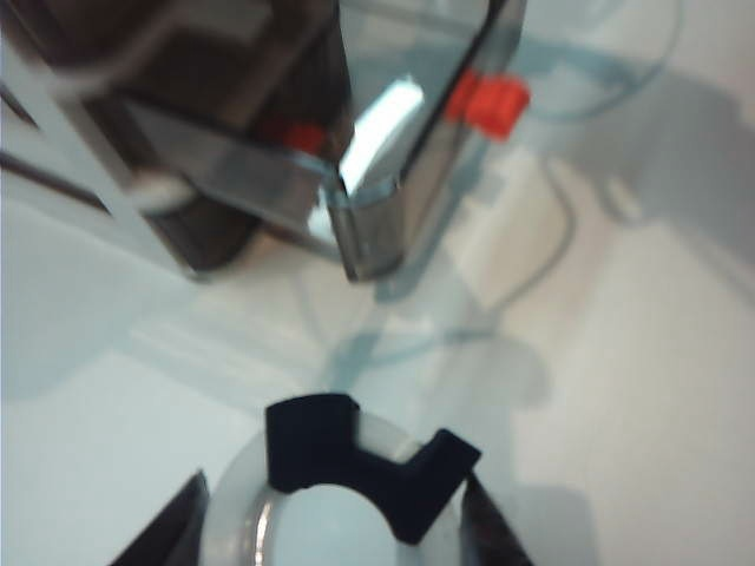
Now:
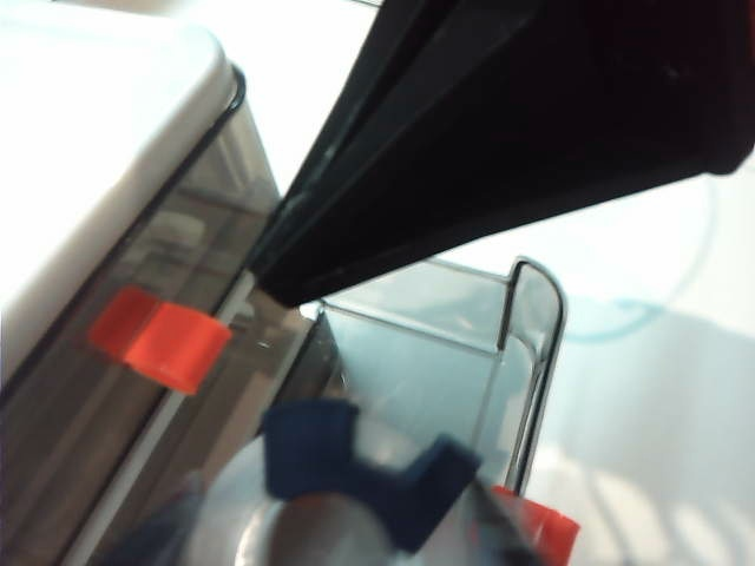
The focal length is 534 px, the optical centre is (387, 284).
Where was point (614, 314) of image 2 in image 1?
[597, 88]
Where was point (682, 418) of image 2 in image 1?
[642, 160]
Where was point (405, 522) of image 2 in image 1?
moved
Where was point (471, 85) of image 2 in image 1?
out of view
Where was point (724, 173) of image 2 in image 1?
out of view
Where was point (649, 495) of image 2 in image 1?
[603, 210]
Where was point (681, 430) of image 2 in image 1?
[639, 169]
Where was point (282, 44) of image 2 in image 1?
out of view
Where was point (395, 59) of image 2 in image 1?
out of view
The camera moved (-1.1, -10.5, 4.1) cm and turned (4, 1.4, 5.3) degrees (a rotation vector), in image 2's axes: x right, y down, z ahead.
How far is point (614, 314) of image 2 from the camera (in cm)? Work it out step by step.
In image 1: (597, 88)
Lens distortion: small
With the camera's turn undone = (597, 88) rotated by (-4, -1.4, -5.3) degrees = (561, 114)
Parallax in y = 114 − 314 = -200 px
Pixels from centre = 114 − 284 = -170 px
Depth = (focal length × move down − pixels from centre × move ahead) / parallax = (534 × (-10.5) − (-170) × 4.1) / (-200) = (-5607 − (-697)) / (-200) = -4910 / (-200) = 24.6 cm
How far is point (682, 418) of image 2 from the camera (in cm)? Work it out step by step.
In image 1: (642, 160)
Lens distortion: small
With the camera's turn undone = (642, 160) rotated by (-4, -1.4, -5.3) degrees = (612, 178)
Parallax in y = 178 − 418 = -240 px
Pixels from centre = 178 − 284 = -106 px
Depth = (focal length × move down − pixels from centre × move ahead) / parallax = (534 × (-10.5) − (-106) × 4.1) / (-240) = (-5607 − (-434.6)) / (-240) = -5172.4 / (-240) = 21.6 cm
